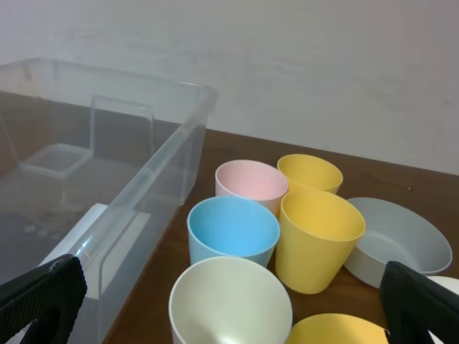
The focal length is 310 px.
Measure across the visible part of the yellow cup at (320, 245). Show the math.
Real span ~ 6.8 cm
Opposite edges: (279, 219), (344, 261)
Span in the image = sqrt((344 - 279)**2 + (261 - 219)**2) = 77 px
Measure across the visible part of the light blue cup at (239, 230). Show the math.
Real span ~ 7.7 cm
Opposite edges: (188, 228), (280, 232)
Span in the image = sqrt((280 - 188)**2 + (232 - 228)**2) = 92 px
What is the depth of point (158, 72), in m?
0.590
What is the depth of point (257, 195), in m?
0.354
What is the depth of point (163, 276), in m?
0.304
